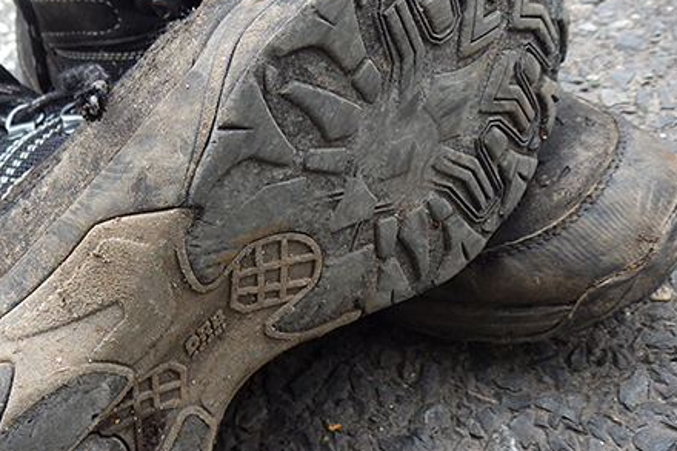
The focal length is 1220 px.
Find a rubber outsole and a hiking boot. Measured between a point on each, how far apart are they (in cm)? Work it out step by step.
Rubber outsole: pixel (566, 313), depth ≈ 36.5 cm
Hiking boot: pixel (571, 239), depth ≈ 36.2 cm
Difference across the image ≈ 2.2 cm
Depth difference = 36.5 - 36.2 = 0.3 cm
Straight-line distance = sqrt(difference across the image^2 + depth difference^2) = sqrt(2.2^2 + 0.3^2) = 2.2 cm
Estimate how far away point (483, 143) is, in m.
0.346
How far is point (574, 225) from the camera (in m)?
0.363
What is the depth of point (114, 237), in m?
0.313
